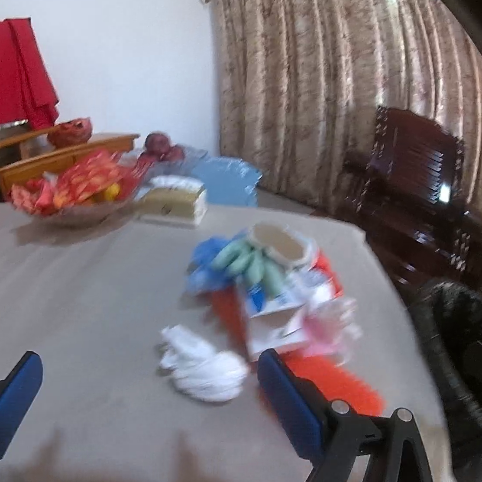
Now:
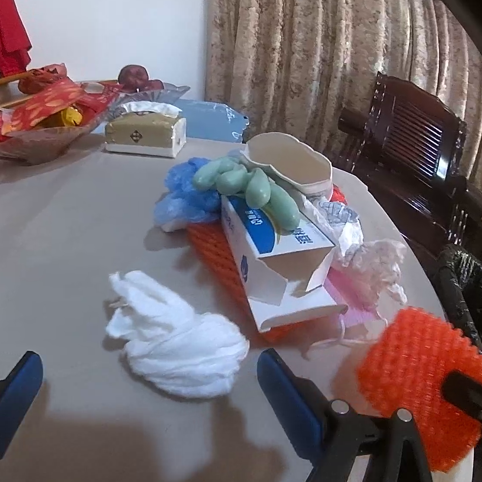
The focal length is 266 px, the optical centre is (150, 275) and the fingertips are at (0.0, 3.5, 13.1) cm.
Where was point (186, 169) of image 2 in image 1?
[208, 249]
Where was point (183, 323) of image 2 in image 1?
[209, 357]
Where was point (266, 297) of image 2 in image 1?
[260, 340]
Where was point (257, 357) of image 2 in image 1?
[257, 377]
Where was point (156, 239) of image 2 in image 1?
[188, 301]
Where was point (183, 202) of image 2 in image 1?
[206, 275]
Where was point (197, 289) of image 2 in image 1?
[217, 335]
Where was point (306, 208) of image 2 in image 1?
[288, 279]
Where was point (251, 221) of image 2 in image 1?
[250, 292]
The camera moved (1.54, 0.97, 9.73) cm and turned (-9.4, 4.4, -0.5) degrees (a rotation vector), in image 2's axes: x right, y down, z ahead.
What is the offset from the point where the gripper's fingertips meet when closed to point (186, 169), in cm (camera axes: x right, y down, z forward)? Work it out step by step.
In image 1: (208, 249)
Lens distortion: too large to triangulate
Estimated depth ≈ 24.2 cm
Right of the camera ≈ 3.5 cm
Down from the camera ≈ -10.2 cm
From the fingertips = (right, down, depth) − fingertips = (3.5, -10.2, 24.2) − (0.0, 3.5, 13.1) = (3.5, -13.7, 11.1) cm
Between the fingers? no
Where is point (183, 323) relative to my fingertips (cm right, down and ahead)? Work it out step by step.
In image 1: (209, 357)
Lens distortion: too large to triangulate
Estimated depth ≈ 13.2 cm
Right of the camera = (x − centre x) × depth / focal length = (183 − 150) × 13.2 / 266 = 1.6 cm
Down from the camera = (y − centre y) × depth / focal length = (323 − 275) × 13.2 / 266 = 2.4 cm
From the fingertips = (right, down, depth) − fingertips = (1.6, 2.4, 13.2) − (0.0, 3.5, 13.1) = (1.6, -1.1, 0.1) cm
Between the fingers? maybe
